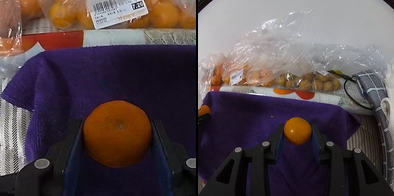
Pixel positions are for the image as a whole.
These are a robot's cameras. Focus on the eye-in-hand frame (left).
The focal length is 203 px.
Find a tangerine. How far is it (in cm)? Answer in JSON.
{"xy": [117, 133], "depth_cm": 10.1}
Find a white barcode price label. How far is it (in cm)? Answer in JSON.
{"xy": [119, 7], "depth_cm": 19.9}
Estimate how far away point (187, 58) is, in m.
0.171
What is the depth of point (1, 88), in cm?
16.3
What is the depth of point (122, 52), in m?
0.157
